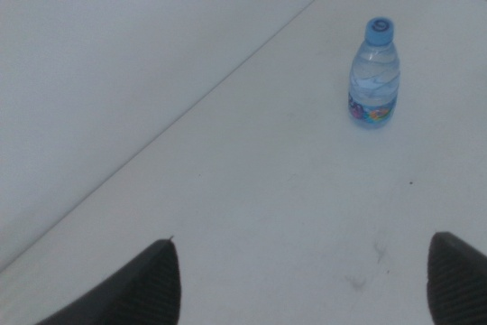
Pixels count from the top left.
> How much further along its pointing direction must the tool tip go to reach the level of the bottle at column 373, row 77?
[A] 812 millimeters
[B] 1695 millimeters
[C] 389 millimeters
[C]
> Which direction and how far sideways to align the fingertips with the bottle at column 373, row 77?
[A] right: 98 millimeters
[B] left: 98 millimeters
[A]
